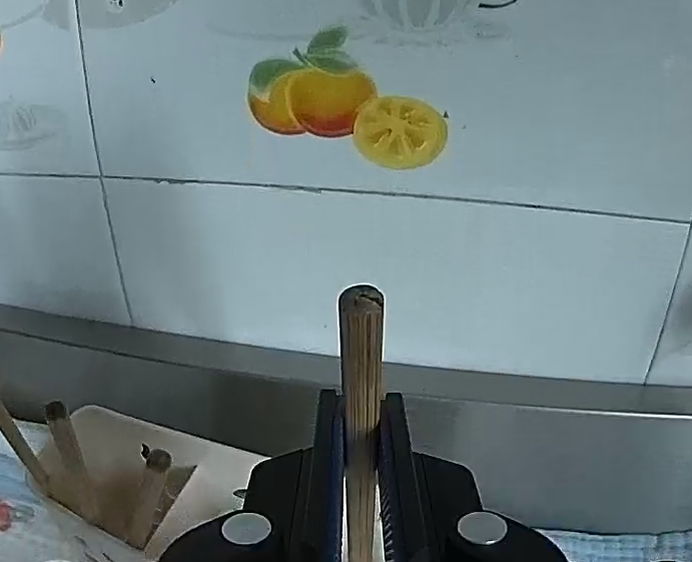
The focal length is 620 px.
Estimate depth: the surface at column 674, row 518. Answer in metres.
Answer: 0.360 m.
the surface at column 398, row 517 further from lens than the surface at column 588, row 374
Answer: No.
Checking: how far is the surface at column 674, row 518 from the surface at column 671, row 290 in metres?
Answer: 0.175 m.
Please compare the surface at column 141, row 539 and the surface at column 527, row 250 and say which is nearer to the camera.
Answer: The surface at column 141, row 539.
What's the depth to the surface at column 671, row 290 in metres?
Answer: 0.306 m.
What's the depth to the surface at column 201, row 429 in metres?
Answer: 0.397 m.
